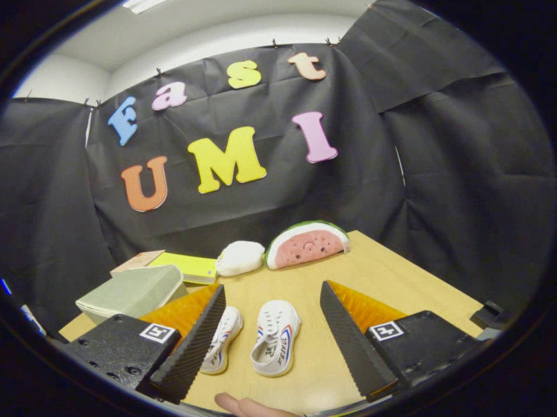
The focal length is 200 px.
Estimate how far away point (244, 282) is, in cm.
56.0
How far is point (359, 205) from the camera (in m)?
0.94
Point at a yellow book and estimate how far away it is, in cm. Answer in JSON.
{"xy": [197, 267], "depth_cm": 62.2}
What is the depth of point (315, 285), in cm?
45.7
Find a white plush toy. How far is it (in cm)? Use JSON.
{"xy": [239, 259], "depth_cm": 62.8}
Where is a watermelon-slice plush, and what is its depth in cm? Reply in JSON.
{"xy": [312, 240], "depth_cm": 62.0}
